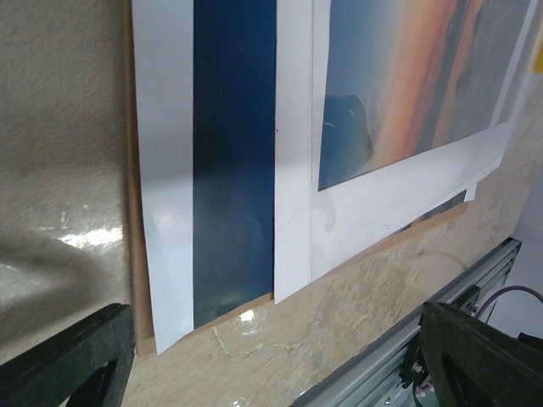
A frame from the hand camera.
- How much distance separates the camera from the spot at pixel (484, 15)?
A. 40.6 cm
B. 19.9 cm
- B
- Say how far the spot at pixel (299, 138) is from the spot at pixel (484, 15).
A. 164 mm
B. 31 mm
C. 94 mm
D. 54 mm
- A
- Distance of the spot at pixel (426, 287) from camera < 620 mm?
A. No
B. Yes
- B
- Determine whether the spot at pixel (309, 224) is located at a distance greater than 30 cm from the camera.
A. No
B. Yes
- A
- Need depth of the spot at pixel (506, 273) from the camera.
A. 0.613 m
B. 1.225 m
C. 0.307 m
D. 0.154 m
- A
